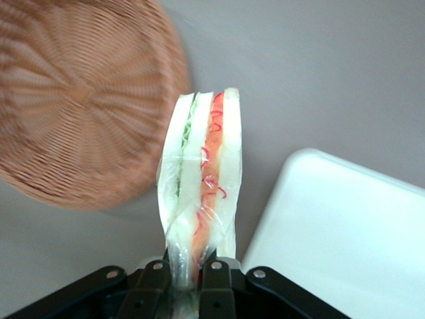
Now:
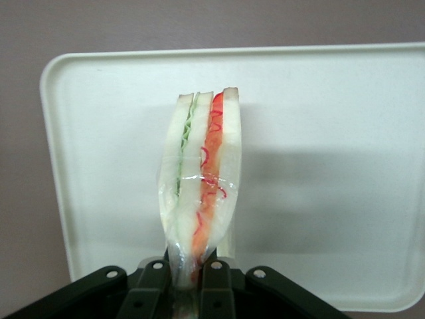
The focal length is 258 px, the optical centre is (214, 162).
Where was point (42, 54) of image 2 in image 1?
[293, 138]
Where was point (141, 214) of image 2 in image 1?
[303, 262]
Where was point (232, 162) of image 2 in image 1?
moved
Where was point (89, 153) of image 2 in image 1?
[290, 211]
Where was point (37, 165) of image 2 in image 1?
[247, 204]
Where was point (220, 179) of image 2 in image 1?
moved
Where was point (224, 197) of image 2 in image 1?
moved
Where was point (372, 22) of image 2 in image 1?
out of view
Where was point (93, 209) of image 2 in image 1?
[271, 247]
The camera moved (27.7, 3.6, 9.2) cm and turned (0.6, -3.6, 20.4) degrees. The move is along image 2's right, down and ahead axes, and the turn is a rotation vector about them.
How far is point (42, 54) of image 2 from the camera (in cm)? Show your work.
In image 1: (293, 138)
Lens distortion: small
With the camera's turn undone = (293, 138) rotated by (-0.6, 3.6, -20.4) degrees = (297, 111)
Parallax in x = 297 - 42 = 255 px
Pixels from centre = 297 - 214 = 83 px
Depth = (focal length * move right - pixels from centre * move ahead) / parallax = (258 * 27.7 - 83 * 9.2) / 255 = (7146.6 - 763.6) / 255 = 6383 / 255 = 25.0 cm
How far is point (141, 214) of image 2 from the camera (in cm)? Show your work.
In image 1: (303, 262)
Lens distortion: small
With the camera's turn undone = (303, 262) rotated by (-0.6, 3.6, -20.4) degrees = (353, 226)
Parallax in x = 353 - 141 = 212 px
Pixels from centre = 353 - 214 = 139 px
Depth = (focal length * move right - pixels from centre * move ahead) / parallax = (258 * 27.7 - 139 * 9.2) / 212 = (7146.6 - 1278.8) / 212 = 5867.8 / 212 = 27.7 cm
